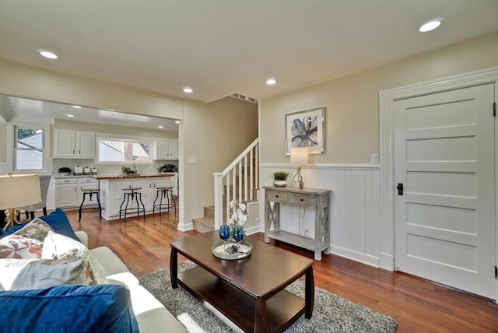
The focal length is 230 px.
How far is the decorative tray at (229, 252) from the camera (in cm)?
192.5
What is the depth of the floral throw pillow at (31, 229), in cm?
133.8
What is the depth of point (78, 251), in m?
1.07
